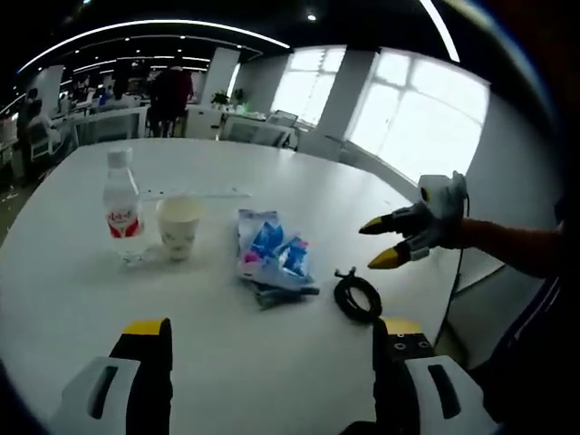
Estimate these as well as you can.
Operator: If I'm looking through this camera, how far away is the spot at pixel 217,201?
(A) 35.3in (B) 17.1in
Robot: B
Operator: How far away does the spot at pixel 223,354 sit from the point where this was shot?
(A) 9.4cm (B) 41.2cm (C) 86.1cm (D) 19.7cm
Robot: D
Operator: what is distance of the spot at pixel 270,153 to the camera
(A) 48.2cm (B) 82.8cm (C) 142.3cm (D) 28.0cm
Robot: B
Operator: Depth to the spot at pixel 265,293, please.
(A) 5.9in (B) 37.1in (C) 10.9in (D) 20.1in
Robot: C
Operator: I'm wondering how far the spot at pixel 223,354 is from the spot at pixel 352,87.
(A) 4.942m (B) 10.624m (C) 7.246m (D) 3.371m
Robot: D
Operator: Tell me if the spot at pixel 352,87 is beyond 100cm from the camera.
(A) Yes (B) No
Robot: A
